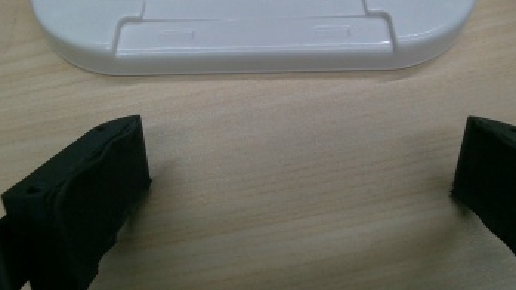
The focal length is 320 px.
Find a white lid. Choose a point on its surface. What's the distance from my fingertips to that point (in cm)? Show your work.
Where the fingertips would meet: pixel (299, 133), depth ~ 11.4 cm
White lid: pixel (255, 46), depth ~ 10.9 cm
Forward = object depth - fingertip depth = 10.9 - 11.4 = -0.5 cm
Right of the fingertips ~ -1.5 cm
Down from the fingertips ~ -3.0 cm
Straight-line distance = sqrt(forward**2 + right**2 + down**2) = sqrt((-0.5)**2 + (-1.5)**2 + (-3.0)**2) = 3.4 cm
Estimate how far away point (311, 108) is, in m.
0.111
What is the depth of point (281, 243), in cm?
9.2
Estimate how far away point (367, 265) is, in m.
0.089
